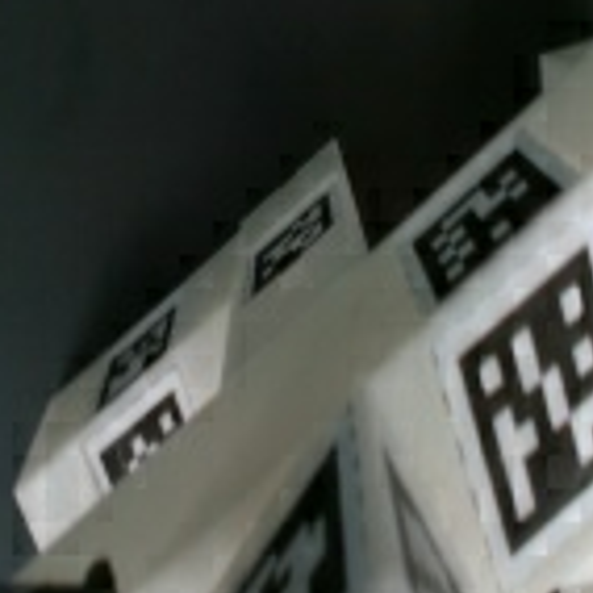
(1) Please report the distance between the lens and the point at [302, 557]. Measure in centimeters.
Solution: Roughly 7.0 centimeters
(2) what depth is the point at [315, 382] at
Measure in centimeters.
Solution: Roughly 9.6 centimeters
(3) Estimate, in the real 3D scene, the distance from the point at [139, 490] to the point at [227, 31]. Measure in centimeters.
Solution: Roughly 8.8 centimeters
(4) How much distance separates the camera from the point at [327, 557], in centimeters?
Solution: Roughly 6.6 centimeters
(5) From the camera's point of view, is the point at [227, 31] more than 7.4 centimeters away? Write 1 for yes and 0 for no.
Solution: 1
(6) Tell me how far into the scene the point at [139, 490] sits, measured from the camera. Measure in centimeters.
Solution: Roughly 11.0 centimeters
